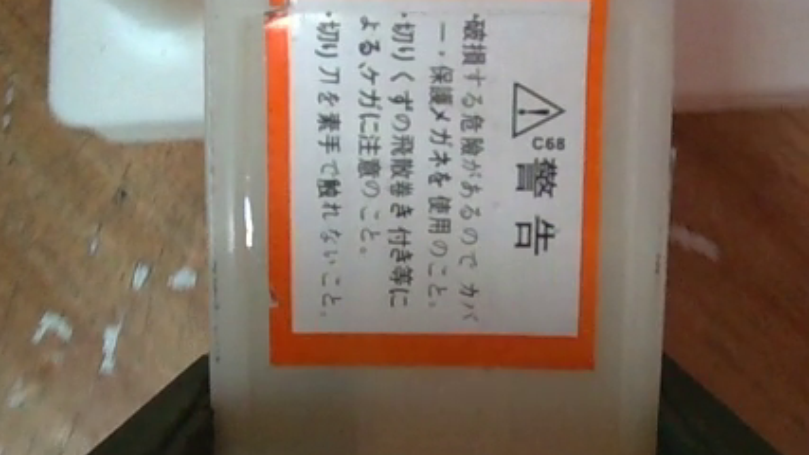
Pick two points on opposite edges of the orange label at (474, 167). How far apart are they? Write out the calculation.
Physical size ~ 3.3 cm
Edges: (270, 164), (599, 169)
Apparent size = sqrt((599 - 270)**2 + (169 - 164)**2) = 329 px
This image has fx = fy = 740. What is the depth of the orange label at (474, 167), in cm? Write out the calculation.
Depth = focal length * physical size / apparent size = 740 * 3.3 / 329 = 7.4 cm
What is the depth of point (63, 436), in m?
0.12
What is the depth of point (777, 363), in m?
0.12
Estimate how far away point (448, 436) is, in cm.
7.5
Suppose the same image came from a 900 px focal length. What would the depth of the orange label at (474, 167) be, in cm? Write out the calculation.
Depth = focal length * physical size / apparent size = 900 * 3.3 / 329 = 9.0 cm
